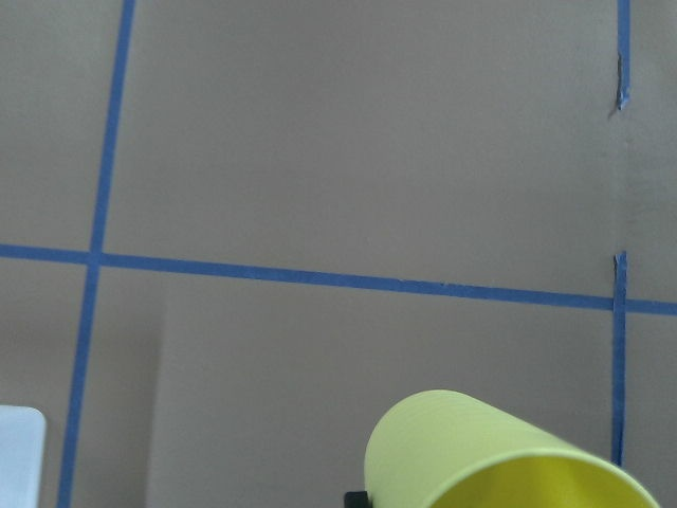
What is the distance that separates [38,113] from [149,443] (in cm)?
26.9

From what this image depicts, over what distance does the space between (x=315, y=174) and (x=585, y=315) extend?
0.232 metres

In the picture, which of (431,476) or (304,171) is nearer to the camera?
(431,476)

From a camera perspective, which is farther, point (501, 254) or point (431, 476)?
point (501, 254)

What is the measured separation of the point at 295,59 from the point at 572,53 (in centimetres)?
22.2

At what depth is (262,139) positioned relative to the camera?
385 millimetres

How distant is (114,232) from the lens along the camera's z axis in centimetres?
37.6

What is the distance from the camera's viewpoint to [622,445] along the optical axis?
14.21 inches

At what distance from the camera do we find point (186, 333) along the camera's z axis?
368 millimetres

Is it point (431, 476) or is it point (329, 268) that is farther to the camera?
point (329, 268)

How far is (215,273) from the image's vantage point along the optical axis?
37.3 cm

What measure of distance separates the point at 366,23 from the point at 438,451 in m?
0.345

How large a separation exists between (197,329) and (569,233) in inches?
11.52

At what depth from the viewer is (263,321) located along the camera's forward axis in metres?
0.369

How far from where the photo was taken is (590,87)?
39.1 centimetres

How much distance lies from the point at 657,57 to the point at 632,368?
249mm

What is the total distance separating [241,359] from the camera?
0.366 meters

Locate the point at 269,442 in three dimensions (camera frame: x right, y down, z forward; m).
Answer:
(-0.051, 0.136, 0.359)

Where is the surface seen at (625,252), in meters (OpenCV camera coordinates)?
(0.220, -0.003, 0.377)

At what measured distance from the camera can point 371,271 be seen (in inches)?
14.73

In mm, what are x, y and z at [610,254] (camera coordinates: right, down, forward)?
(208, -2, 377)
